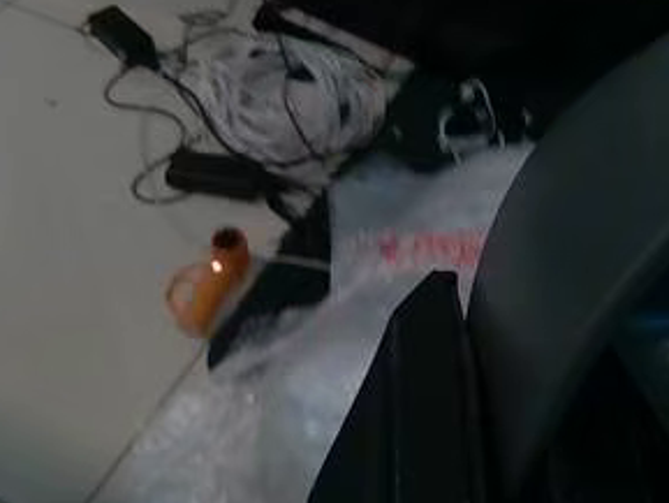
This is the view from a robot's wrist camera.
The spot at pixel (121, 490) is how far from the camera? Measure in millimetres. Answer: ~866mm
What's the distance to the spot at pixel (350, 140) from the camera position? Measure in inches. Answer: ~44in
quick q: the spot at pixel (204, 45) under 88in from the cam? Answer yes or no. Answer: Yes
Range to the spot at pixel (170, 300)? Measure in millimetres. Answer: ~985mm
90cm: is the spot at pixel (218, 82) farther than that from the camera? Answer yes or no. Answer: Yes
